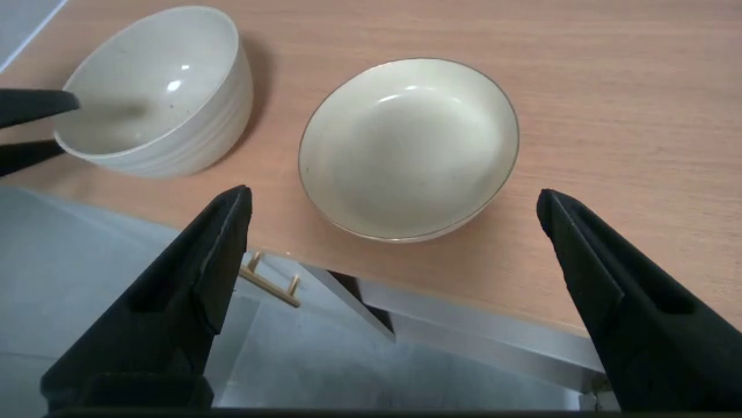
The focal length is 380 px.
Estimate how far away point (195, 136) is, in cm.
26.9
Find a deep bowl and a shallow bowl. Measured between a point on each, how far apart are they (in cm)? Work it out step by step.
Deep bowl: pixel (157, 94), depth ~ 34.4 cm
Shallow bowl: pixel (408, 148), depth ~ 29.5 cm
Gap across the image ~ 23.2 cm
Depth gap = 34.4 - 29.5 = 4.9 cm
Total distance = sqrt(gap across the image**2 + depth gap**2) = sqrt(23.2**2 + 4.9**2) = 23.7 cm
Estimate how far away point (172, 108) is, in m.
0.34
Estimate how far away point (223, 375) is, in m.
1.01
